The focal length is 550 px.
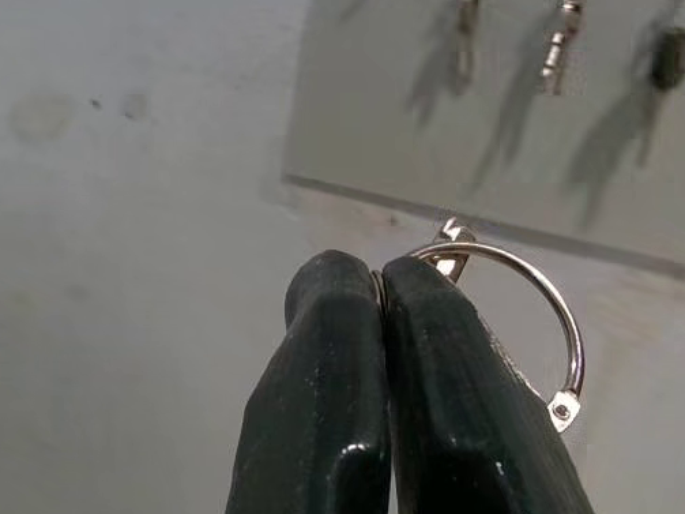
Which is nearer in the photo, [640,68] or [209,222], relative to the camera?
[640,68]

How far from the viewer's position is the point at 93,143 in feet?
1.573

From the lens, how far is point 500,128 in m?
0.371

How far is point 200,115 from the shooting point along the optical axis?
0.440 m

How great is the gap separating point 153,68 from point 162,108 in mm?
32

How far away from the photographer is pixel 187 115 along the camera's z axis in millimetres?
444

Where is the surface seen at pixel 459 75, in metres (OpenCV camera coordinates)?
(0.078, -0.121, 0.368)

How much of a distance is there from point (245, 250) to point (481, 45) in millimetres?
239

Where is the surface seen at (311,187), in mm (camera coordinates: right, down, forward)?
(-24, -54, 428)

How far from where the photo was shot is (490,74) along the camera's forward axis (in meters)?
0.362

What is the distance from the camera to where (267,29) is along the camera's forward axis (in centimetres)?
40.2

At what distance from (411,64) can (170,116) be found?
20.2cm

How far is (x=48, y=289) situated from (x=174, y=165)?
206 millimetres

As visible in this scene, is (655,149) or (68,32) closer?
(655,149)

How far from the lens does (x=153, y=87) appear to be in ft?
1.463

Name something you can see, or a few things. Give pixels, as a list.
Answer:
- silver key ring [557, 406]

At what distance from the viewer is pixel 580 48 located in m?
0.342
